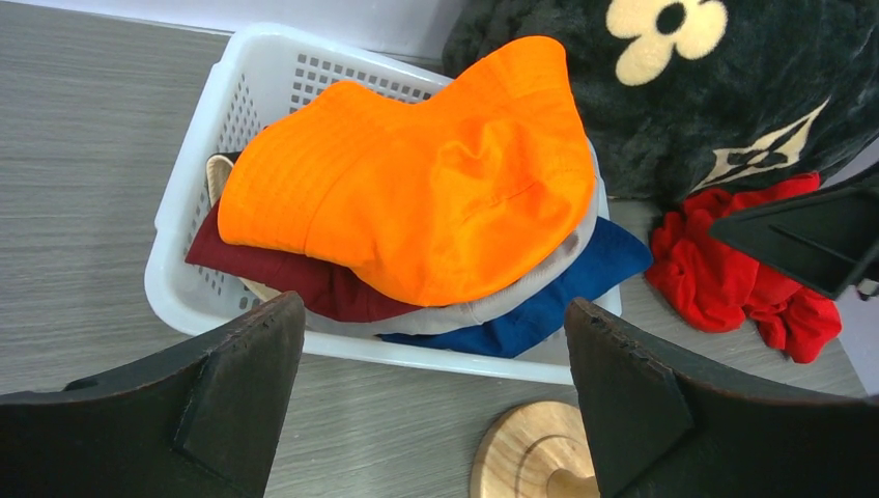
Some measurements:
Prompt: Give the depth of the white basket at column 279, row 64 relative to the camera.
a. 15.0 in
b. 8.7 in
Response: a

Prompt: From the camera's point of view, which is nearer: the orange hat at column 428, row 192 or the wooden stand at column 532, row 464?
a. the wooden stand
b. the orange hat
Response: b

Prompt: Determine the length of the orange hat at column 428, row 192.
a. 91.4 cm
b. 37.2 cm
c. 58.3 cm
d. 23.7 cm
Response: d

